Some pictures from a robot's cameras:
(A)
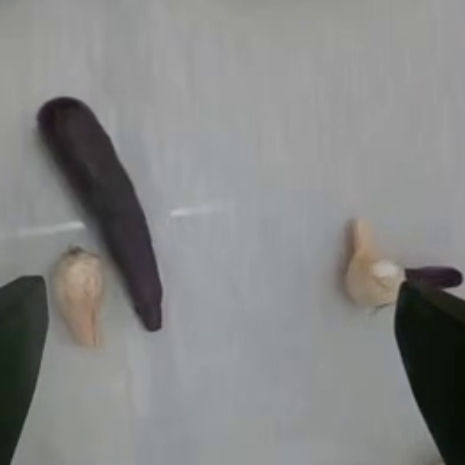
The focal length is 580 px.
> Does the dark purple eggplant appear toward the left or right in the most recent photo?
left
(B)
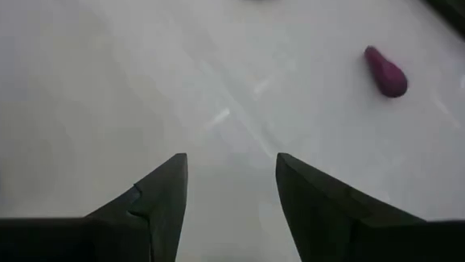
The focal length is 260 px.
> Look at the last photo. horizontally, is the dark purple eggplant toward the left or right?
right
